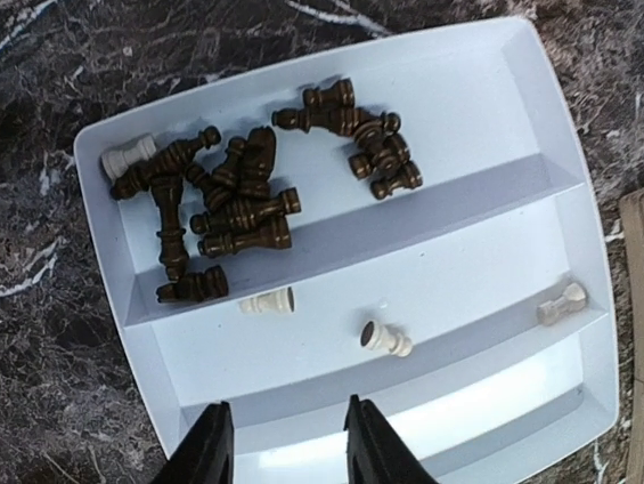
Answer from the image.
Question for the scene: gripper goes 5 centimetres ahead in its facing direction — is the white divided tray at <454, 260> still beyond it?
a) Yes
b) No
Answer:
a
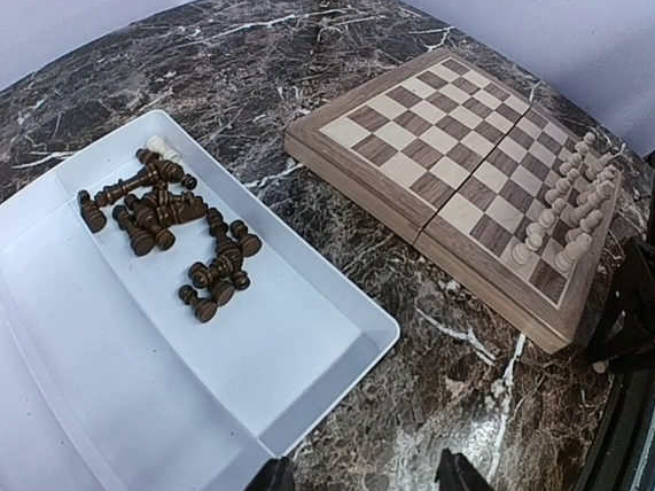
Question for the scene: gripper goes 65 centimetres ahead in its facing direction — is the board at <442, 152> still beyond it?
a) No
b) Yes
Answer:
a
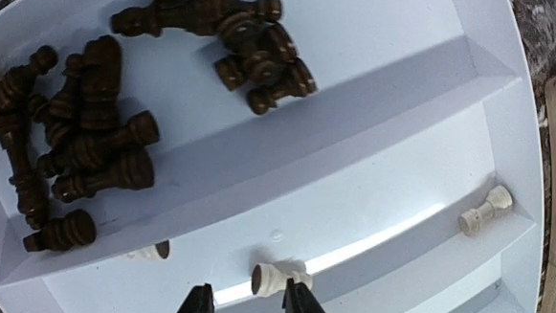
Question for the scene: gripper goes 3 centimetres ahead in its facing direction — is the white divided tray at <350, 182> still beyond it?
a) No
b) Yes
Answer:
b
